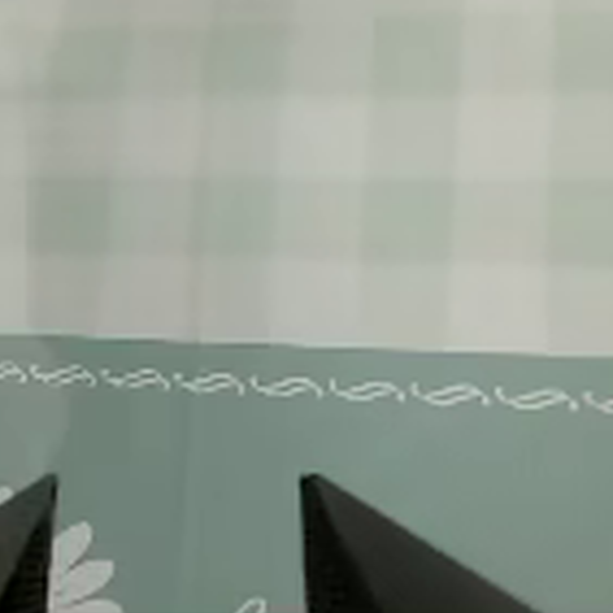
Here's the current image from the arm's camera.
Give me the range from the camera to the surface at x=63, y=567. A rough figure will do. around 44 cm
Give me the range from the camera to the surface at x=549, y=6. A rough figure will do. around 47 cm
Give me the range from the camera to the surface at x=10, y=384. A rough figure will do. around 46 cm
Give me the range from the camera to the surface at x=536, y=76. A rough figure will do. around 46 cm
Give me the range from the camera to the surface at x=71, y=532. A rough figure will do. around 44 cm
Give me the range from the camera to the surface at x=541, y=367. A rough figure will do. around 44 cm
